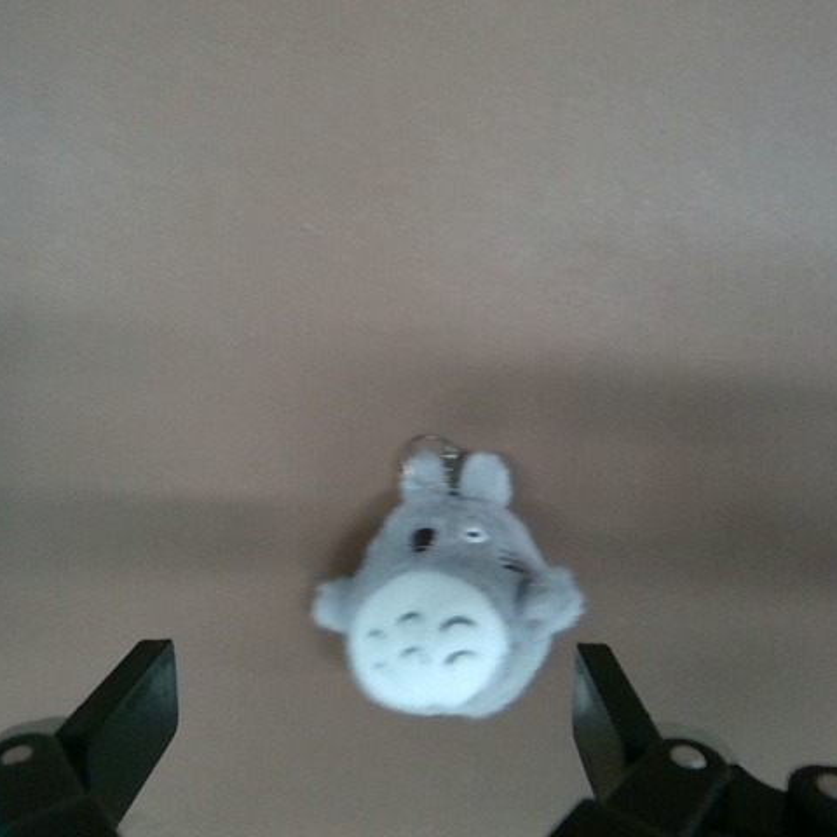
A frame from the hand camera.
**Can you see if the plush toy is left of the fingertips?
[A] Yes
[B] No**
B

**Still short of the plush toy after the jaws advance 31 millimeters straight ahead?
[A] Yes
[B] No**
A

